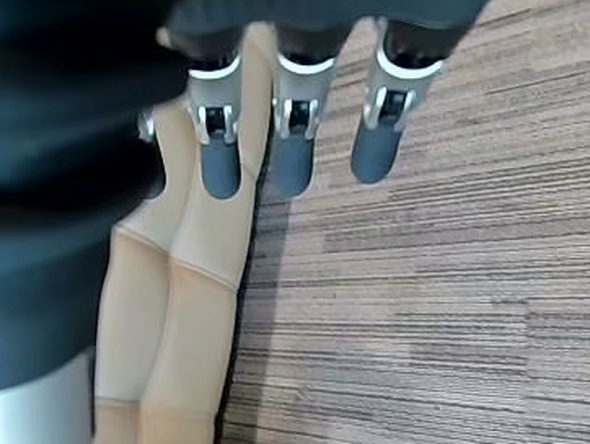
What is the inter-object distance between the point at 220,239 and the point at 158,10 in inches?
25.36

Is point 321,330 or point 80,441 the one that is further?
point 321,330

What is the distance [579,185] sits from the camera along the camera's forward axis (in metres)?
0.64

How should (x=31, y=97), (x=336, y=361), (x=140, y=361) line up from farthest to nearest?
(x=336, y=361)
(x=140, y=361)
(x=31, y=97)

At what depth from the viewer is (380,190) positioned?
754 mm

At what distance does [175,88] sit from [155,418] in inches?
21.82

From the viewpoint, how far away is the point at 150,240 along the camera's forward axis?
0.56m

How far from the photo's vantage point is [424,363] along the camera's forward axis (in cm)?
63.6

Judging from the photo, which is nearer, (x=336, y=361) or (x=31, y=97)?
(x=31, y=97)

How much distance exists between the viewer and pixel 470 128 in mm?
725

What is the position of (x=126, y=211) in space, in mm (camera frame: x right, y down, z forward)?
(-20, -1, 61)

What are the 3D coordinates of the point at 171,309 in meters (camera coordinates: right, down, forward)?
(-0.144, 0.103, 0.589)

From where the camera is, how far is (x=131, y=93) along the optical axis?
0.06 meters

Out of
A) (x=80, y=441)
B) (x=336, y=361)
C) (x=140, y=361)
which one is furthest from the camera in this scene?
(x=336, y=361)

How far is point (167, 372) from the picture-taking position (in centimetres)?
56.9

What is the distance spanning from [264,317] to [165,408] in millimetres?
235

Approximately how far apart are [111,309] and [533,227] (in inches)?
18.74

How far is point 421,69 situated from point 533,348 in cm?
53.3

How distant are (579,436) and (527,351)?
93mm

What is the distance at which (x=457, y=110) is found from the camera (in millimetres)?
742

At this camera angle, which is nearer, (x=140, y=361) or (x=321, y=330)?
(x=140, y=361)

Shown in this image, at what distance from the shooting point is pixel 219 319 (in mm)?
681

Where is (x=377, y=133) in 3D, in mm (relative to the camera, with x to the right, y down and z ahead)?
(24, -27, 172)
